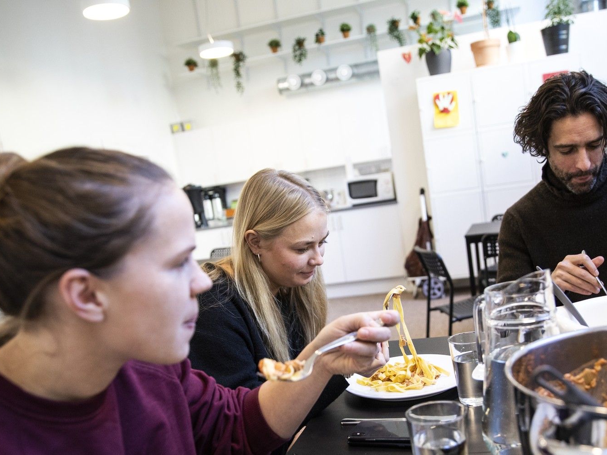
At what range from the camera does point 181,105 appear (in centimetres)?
775

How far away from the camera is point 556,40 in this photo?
4.93 meters

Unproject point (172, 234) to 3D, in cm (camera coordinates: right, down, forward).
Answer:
(-18, 1, 83)

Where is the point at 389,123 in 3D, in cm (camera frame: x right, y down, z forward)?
(86, -104, 584)

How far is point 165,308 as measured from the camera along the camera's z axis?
0.81 m

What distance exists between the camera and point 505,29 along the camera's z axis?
5.39m

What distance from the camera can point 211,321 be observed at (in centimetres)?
140

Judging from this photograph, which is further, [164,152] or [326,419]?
[164,152]

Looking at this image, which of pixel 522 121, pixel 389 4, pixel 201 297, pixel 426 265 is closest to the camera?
pixel 201 297

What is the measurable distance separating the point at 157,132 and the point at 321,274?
19.2 feet

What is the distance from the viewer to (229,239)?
6.70 m

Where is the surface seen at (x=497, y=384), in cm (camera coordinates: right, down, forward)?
(27, 22, 80)

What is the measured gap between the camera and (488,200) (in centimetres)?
530

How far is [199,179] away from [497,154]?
374 cm

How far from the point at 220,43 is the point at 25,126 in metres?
1.87

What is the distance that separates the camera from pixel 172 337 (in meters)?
0.82

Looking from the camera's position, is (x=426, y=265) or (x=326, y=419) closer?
(x=326, y=419)

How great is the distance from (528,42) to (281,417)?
5.10 meters

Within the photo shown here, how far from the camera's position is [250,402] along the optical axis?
1.20 meters

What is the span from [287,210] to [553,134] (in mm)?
825

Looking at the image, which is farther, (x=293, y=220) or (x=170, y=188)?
(x=293, y=220)

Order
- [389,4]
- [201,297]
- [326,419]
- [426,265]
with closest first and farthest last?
[326,419], [201,297], [426,265], [389,4]

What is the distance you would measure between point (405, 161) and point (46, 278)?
5.38 m
